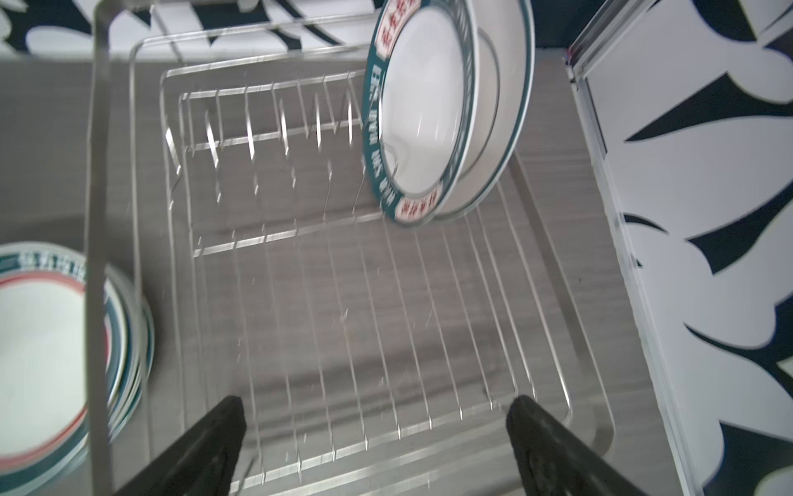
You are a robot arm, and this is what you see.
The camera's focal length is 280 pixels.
horizontal and vertical TCP correction for the plate at pixel (422, 71) (meters): 0.040 to the right, then 0.109 up
finger-to-dish rack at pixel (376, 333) gap (meters): 0.198
end effector to the plate at pixel (422, 71) axial (meters): 0.209
